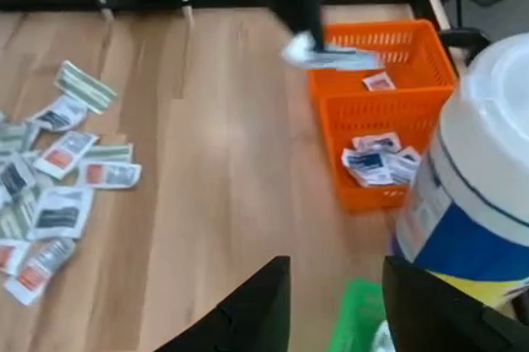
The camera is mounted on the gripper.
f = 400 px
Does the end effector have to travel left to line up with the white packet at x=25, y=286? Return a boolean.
True
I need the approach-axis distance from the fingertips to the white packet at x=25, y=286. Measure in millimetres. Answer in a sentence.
The remaining forward travel before the fingers are even with the white packet at x=25, y=286 is 197 mm.
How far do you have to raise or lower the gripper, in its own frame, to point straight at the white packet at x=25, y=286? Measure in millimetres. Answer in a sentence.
The up/down offset of the white packet at x=25, y=286 from the tool axis, in the end effector's frame, is 134 mm down.
